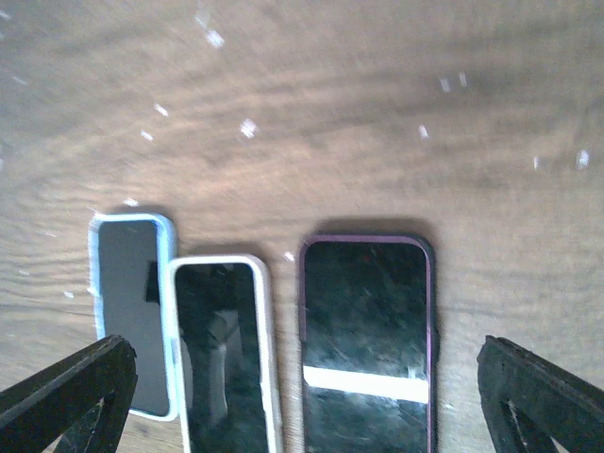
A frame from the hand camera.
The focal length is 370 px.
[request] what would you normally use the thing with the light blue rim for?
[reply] it looks like a phone, so it's for things like calling and messaging people.
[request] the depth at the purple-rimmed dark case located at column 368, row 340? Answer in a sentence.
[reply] That's 20.0 cm.
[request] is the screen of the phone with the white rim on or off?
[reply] it looks off
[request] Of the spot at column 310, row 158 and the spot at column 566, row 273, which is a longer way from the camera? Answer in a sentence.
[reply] The spot at column 310, row 158 sits farther back.
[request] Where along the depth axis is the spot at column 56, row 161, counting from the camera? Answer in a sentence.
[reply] Its depth is about 32.3 cm.
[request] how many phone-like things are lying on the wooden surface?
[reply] there are three of them.
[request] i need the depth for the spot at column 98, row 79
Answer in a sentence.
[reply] It's 29.3 cm away.
